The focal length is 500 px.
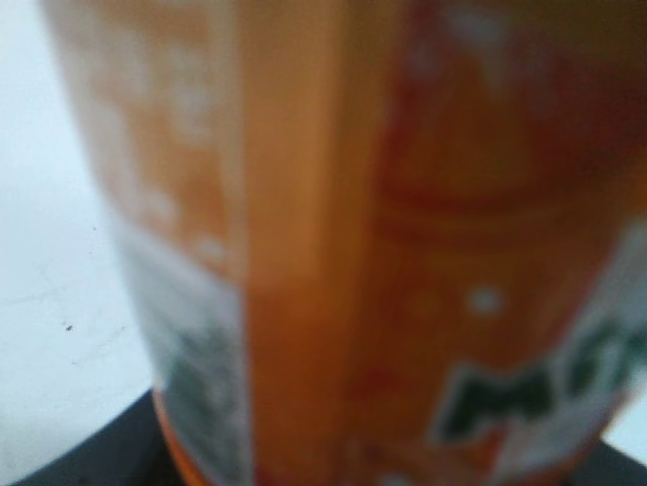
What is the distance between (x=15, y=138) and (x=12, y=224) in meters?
0.075

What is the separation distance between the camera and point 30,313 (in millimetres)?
190

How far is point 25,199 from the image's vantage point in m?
0.237

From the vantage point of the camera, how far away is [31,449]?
0.501 ft

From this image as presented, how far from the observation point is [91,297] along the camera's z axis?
0.198m

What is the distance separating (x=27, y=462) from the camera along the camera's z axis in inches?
5.90

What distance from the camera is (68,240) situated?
220 mm

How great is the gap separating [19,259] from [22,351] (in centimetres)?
4.9

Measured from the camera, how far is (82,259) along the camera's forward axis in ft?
0.698

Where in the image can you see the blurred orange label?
(383, 244)

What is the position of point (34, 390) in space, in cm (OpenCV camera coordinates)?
(-9.6, 5.4, 16.7)

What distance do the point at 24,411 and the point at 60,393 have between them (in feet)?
0.036

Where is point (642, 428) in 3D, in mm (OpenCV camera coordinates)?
(110, 70, 173)

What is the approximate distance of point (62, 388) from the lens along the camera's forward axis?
6.62 inches

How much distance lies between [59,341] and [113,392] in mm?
32
